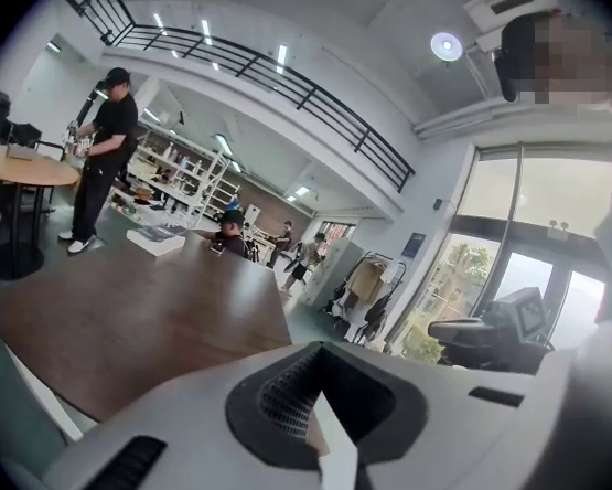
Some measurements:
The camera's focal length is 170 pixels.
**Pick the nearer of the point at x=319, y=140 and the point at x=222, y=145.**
point at x=319, y=140

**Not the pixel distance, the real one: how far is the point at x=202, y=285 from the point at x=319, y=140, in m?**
2.69

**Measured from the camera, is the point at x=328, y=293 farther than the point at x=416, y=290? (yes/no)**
Yes.

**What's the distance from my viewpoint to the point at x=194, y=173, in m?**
2.25

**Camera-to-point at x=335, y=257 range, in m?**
3.54

